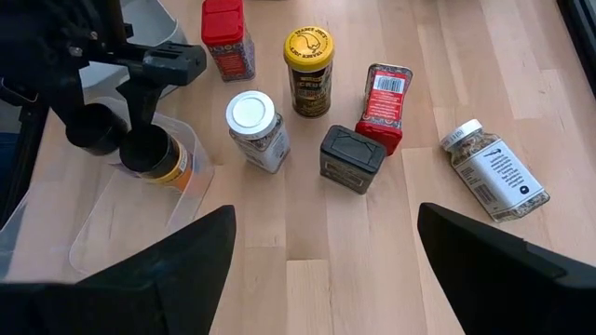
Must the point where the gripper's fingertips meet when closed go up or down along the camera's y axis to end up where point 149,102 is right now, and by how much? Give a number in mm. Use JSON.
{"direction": "up", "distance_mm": 73}

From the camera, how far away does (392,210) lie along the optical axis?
1.119 ft

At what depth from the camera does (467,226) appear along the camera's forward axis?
0.083 m

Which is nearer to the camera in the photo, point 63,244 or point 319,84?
point 319,84

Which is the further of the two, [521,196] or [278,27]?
[278,27]

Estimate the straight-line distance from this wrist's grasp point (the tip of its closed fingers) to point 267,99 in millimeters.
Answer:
189

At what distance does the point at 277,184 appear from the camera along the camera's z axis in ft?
1.184

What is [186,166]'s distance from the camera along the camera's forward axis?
0.990 feet

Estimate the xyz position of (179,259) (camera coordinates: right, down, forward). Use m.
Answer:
(-0.026, 0.020, 0.067)

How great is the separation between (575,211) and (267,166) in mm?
341

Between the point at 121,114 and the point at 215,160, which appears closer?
the point at 121,114

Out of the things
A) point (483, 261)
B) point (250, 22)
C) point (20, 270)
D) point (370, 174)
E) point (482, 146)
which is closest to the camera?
point (483, 261)

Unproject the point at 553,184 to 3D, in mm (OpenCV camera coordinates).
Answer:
(290, 20, 337)

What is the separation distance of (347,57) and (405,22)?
0.100m

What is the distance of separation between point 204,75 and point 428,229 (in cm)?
39.1

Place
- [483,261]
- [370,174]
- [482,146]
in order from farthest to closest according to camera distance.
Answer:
[482,146] > [370,174] > [483,261]

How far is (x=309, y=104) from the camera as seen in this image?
35.6 centimetres

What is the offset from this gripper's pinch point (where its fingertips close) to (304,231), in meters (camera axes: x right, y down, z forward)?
(-0.001, 0.054, 0.232)

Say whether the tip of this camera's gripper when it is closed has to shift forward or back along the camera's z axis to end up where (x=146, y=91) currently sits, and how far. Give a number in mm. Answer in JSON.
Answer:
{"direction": "forward", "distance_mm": 133}

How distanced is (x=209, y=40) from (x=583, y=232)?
454mm

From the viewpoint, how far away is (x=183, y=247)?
0.072 m

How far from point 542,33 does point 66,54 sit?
535 mm

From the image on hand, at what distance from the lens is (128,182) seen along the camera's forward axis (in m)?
0.375

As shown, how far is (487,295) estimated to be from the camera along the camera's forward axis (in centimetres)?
7.3

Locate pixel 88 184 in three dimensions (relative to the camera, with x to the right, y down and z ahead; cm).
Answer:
(-26.2, 2.2, 37.8)

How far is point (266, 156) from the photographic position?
1.036ft

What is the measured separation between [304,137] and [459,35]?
10.17 inches
